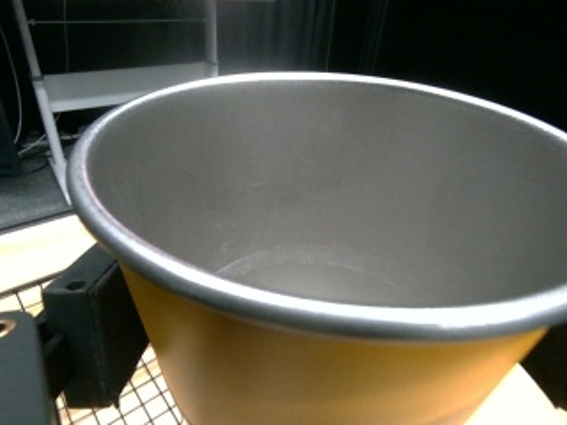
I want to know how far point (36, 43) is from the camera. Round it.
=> 1.5 m
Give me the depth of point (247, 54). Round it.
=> 2.1 m
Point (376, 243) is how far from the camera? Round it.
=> 0.1 m
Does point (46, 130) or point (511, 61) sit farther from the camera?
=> Point (46, 130)
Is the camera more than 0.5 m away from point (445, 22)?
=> Yes
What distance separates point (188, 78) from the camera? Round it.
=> 1.8 m
